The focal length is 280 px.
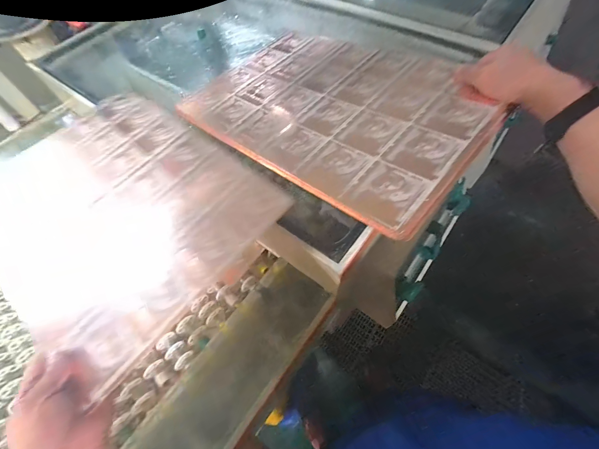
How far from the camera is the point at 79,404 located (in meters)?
0.300

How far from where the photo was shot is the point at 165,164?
17.82 inches

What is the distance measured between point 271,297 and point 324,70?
1.508ft

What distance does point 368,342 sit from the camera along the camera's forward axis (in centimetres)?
128.2

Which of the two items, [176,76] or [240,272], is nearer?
[240,272]

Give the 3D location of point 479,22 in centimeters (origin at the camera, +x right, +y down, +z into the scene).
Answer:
(47.8, -53.9, 73.7)

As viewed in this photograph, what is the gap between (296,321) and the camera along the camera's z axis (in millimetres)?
550

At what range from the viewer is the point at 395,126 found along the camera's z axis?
1.356ft

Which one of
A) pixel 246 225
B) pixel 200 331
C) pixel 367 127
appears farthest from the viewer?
pixel 200 331

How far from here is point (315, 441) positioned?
1106 millimetres

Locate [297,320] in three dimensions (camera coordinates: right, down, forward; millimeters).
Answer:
(-3, 190, 549)

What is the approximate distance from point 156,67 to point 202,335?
653mm

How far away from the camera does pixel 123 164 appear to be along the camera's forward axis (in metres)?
0.467

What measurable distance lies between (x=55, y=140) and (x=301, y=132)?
0.460 m

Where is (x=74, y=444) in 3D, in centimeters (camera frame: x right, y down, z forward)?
(-22.9, 22.3, 28.1)

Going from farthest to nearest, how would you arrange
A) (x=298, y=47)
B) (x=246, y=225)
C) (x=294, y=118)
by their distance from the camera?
(x=298, y=47)
(x=294, y=118)
(x=246, y=225)

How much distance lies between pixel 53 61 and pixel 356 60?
0.760 metres

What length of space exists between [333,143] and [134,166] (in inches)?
13.02

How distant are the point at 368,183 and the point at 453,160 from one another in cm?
11.0

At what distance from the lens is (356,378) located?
129.1cm

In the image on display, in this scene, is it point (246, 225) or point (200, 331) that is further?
point (200, 331)

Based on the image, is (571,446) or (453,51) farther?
(453,51)

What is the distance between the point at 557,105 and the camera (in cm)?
34.6
